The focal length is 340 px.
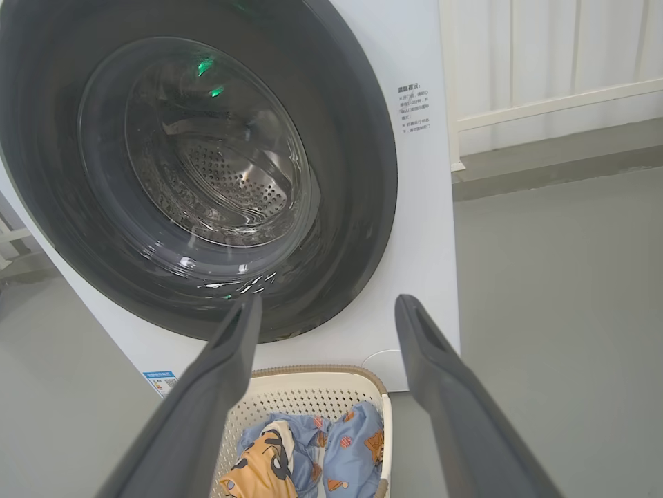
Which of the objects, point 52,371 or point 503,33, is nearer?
point 52,371

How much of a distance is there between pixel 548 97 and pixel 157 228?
1319mm

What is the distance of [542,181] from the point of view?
118.4 cm

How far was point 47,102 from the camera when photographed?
37.1 cm

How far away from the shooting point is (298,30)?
0.991ft

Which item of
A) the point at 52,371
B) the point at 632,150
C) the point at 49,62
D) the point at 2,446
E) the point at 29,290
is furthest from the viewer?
the point at 29,290

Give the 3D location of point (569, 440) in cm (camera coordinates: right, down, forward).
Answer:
(35.1, 28.3, 48.5)

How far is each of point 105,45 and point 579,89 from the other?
1.378m

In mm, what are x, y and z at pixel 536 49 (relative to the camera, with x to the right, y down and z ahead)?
(659, -641, 1149)

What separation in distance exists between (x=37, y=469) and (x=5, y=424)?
0.258 m

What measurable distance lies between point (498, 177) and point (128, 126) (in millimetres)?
1133

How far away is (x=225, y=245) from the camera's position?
1.689 ft

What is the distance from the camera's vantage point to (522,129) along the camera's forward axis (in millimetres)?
1369

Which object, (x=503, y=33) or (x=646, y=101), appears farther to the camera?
(x=646, y=101)

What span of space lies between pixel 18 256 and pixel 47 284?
267 mm

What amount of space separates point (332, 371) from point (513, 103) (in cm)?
116.9

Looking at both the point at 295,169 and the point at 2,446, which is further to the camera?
the point at 2,446

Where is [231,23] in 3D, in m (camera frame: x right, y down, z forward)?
(-0.091, -0.203, 0.315)

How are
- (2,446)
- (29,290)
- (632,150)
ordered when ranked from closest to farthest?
(2,446)
(632,150)
(29,290)

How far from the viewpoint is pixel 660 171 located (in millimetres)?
1084

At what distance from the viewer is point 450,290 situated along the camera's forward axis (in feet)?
1.560

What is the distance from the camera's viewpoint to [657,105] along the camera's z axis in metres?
1.281

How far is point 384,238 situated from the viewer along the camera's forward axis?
38.5cm
